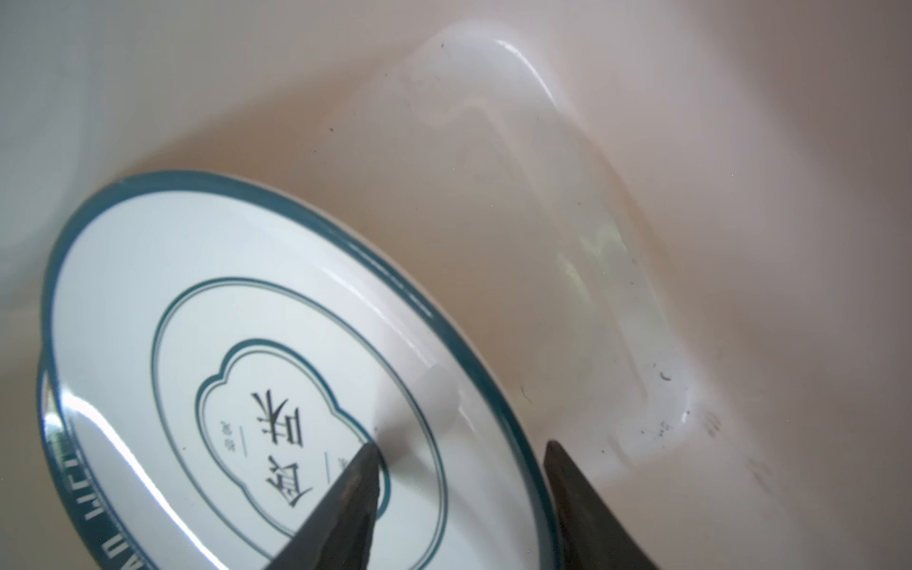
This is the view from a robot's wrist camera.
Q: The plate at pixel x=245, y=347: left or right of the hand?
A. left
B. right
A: A
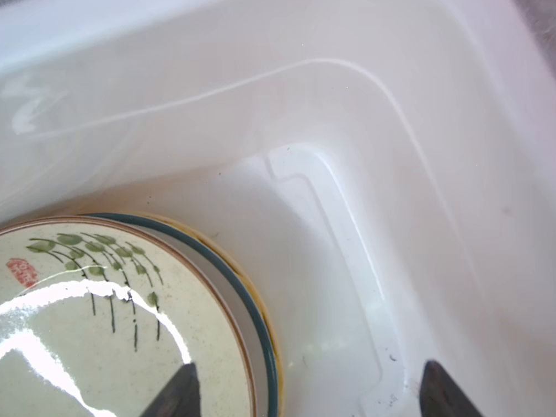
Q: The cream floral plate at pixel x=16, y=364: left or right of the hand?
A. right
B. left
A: B
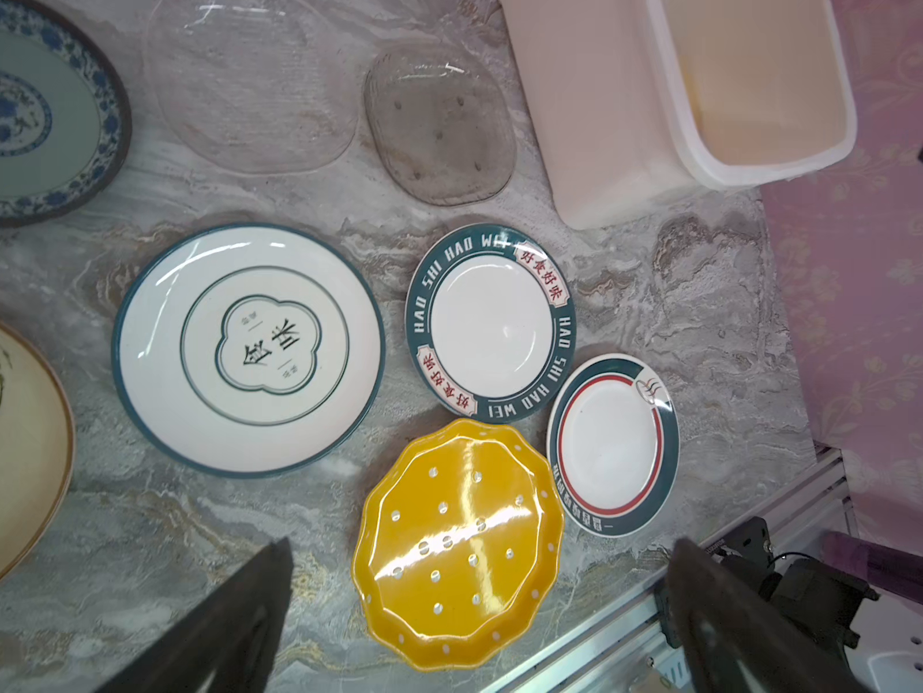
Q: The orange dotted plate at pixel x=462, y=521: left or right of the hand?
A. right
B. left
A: B
